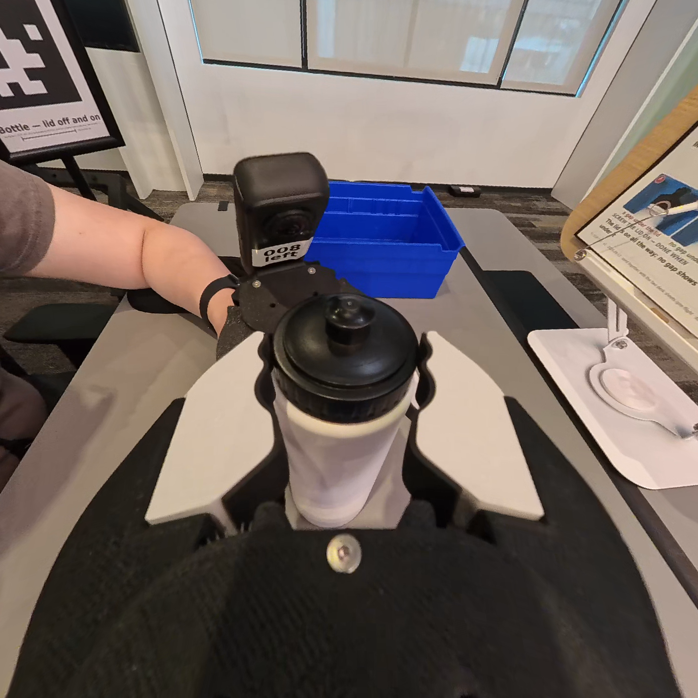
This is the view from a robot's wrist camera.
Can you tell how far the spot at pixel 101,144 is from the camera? 70.6cm
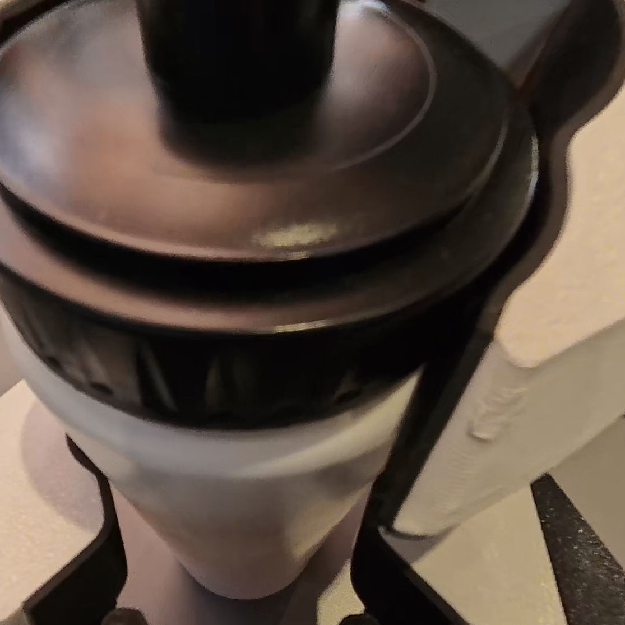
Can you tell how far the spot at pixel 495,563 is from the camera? 6.8cm
